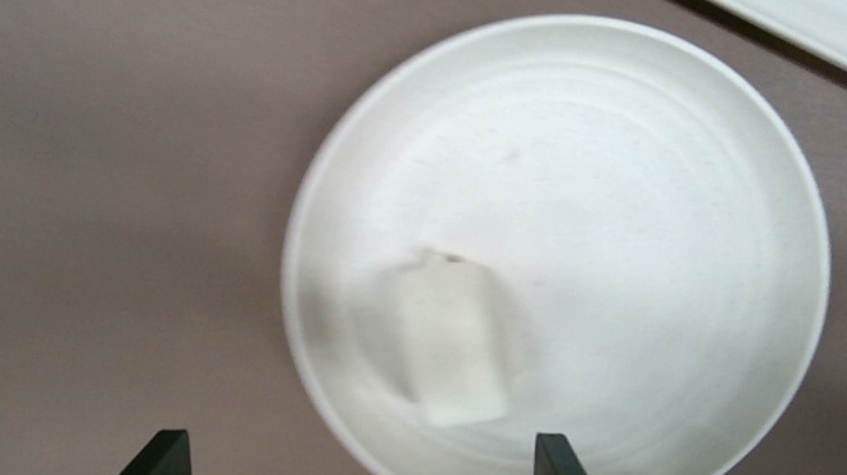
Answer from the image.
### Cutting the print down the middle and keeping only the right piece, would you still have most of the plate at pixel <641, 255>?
Yes.

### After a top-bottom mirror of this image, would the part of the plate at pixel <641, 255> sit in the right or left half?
Right.

